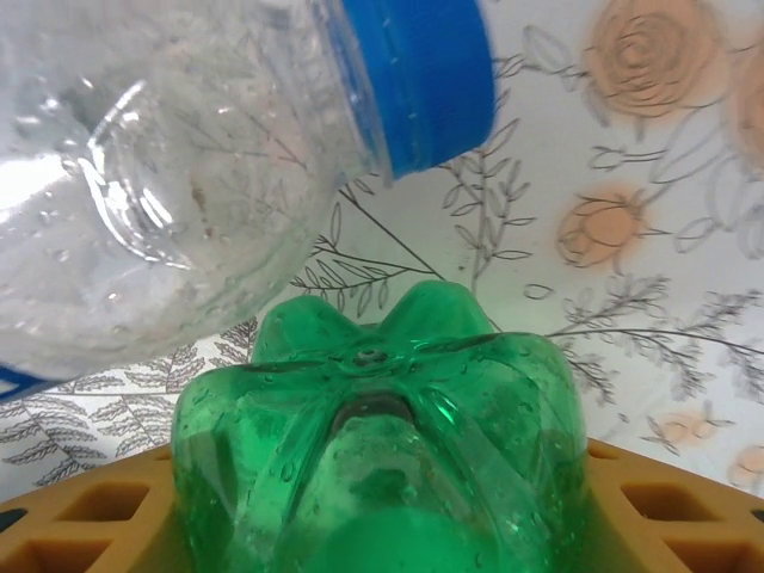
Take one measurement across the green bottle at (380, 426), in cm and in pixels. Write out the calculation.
Actual span ≈ 5.7 cm
Edges: (172, 426), (584, 426)
Span in the image = 584 - 172 = 412 px
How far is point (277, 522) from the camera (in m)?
0.055
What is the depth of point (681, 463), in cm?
13.8
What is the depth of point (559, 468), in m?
0.061
